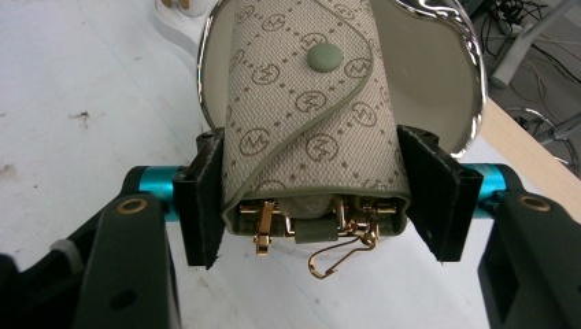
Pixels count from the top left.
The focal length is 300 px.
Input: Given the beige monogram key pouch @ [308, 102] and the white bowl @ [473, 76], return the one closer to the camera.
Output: the beige monogram key pouch
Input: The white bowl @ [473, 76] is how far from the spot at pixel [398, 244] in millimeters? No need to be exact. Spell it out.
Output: one hundred nineteen millimetres
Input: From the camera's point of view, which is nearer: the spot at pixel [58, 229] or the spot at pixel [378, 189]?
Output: the spot at pixel [378, 189]
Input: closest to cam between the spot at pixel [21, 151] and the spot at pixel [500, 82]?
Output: the spot at pixel [21, 151]
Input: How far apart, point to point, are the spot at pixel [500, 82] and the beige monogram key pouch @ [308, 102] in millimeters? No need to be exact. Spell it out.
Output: one thousand three hundred fifty-six millimetres
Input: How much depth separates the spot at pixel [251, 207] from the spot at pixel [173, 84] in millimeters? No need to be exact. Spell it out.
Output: one hundred twenty-three millimetres
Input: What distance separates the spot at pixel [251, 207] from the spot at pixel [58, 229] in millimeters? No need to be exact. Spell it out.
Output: one hundred thirty-five millimetres
